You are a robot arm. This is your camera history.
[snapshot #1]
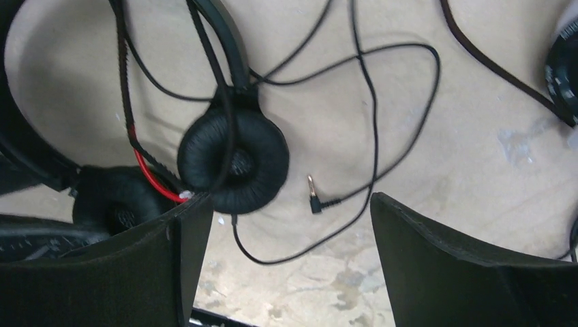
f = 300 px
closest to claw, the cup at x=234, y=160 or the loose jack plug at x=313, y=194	cup
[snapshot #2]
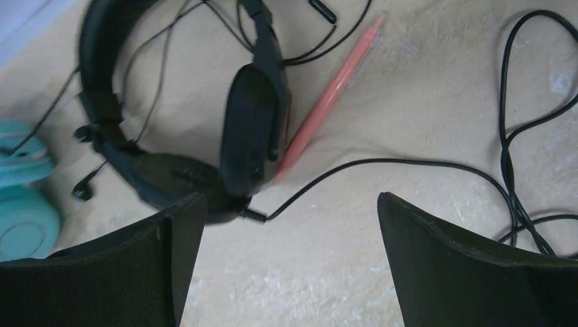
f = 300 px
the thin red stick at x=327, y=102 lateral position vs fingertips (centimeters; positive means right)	2.7
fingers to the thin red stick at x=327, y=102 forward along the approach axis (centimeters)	9.8
